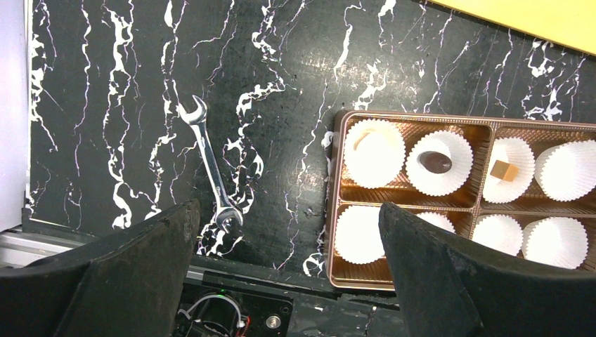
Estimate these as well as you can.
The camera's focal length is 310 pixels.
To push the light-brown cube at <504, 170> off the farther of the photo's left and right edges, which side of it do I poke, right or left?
Right.
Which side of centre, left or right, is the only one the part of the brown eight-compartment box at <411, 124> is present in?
Right.
